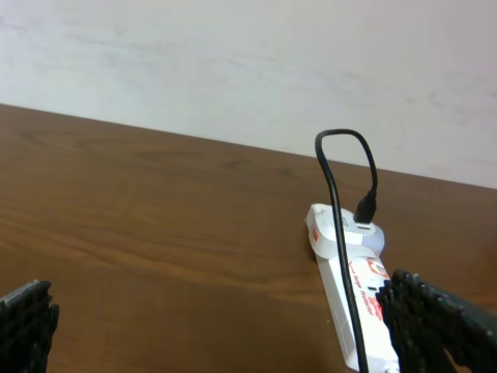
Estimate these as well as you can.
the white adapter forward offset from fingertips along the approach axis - 21 centimeters
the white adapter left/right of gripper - right
